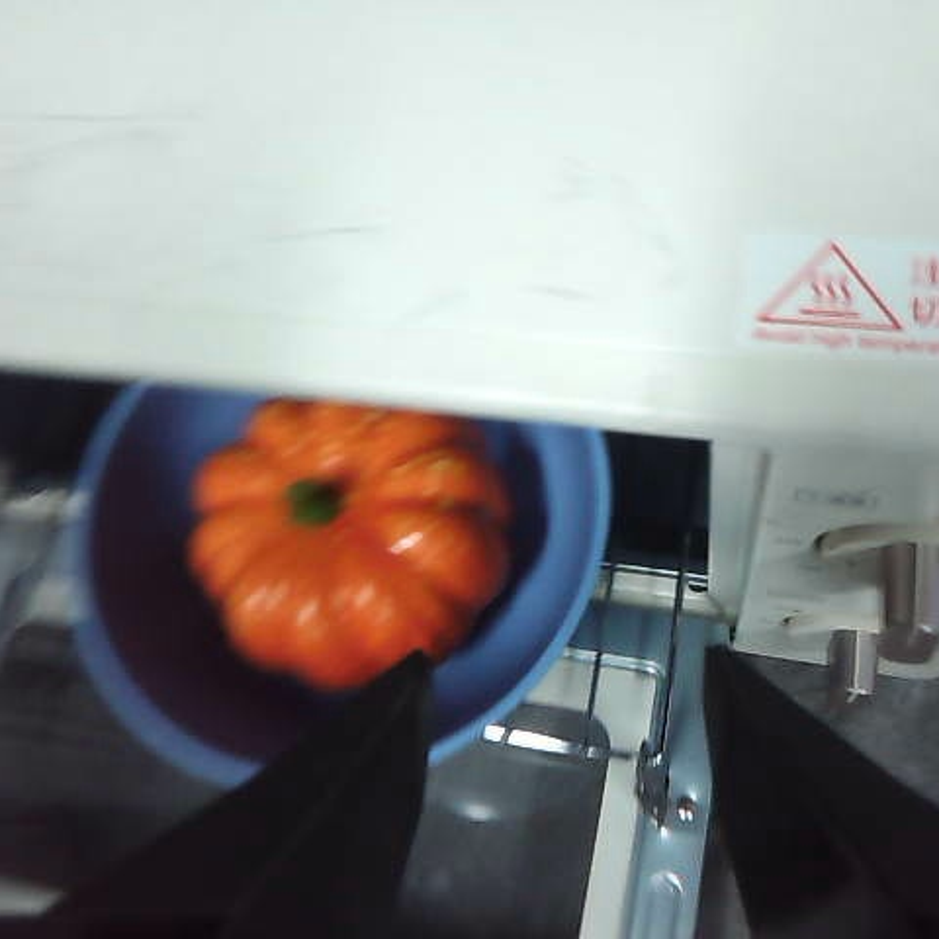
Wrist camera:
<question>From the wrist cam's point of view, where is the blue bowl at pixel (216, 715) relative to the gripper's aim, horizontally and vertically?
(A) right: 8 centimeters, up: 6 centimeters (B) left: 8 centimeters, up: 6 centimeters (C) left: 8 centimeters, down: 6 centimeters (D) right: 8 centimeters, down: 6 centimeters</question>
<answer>(C)</answer>
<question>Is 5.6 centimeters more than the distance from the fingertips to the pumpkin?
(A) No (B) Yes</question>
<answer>(A)</answer>
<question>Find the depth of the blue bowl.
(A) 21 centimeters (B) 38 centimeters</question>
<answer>(A)</answer>
